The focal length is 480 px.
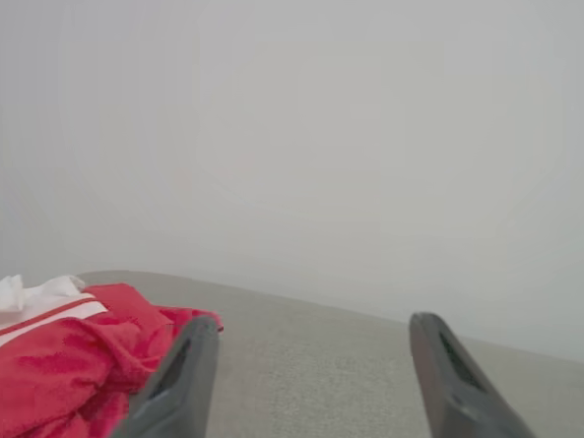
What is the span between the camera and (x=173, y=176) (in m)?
0.635

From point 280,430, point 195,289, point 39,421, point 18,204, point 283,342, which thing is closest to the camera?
point 39,421

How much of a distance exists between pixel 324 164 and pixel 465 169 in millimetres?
175

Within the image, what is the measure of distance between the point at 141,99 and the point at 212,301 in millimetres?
276

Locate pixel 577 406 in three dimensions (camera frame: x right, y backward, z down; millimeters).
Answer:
(226, -358, 148)

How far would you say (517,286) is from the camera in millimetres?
634

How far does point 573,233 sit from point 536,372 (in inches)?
11.02

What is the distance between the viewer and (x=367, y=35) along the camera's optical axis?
566 millimetres

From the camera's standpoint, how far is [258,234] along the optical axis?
649 mm

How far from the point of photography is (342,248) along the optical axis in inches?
25.32

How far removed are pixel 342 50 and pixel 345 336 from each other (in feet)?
1.087

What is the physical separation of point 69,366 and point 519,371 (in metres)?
0.353

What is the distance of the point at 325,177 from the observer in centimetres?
61.7

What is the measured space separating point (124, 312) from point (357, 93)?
0.383 metres

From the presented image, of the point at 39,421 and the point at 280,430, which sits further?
the point at 280,430

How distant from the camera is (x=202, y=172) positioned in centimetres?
63.0

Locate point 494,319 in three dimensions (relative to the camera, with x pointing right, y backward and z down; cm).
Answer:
(28.3, -65.1, 14.0)

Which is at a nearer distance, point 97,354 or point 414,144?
point 97,354

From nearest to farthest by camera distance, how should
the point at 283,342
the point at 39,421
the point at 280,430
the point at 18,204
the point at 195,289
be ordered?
the point at 39,421, the point at 280,430, the point at 283,342, the point at 195,289, the point at 18,204

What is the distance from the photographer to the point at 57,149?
640 mm

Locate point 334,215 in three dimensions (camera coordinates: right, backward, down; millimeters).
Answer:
(56, -631, -5)

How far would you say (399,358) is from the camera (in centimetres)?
40.5

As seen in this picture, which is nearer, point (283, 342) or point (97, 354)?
point (97, 354)
